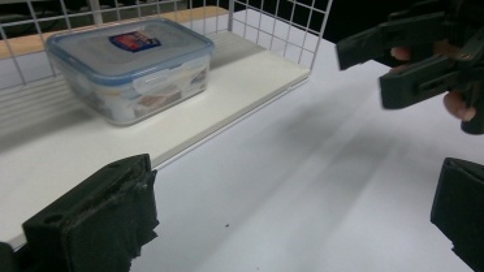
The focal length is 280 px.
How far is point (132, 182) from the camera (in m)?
0.07
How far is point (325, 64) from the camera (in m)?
0.45
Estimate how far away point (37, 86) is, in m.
0.26
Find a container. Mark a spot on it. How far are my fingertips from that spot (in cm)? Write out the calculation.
Where the fingertips would meet: at (291, 161), depth ~ 11.2 cm
Container: at (130, 69), depth ~ 21.8 cm
Ahead = object depth - fingertip depth = 21.8 - 11.2 = 10.6 cm
Right of the fingertips ~ -11.5 cm
Down from the fingertips ~ -6.9 cm
Straight-line distance = sqrt(ahead**2 + right**2 + down**2) = sqrt(10.6**2 + (-11.5)**2 + (-6.9)**2) = 17.1 cm
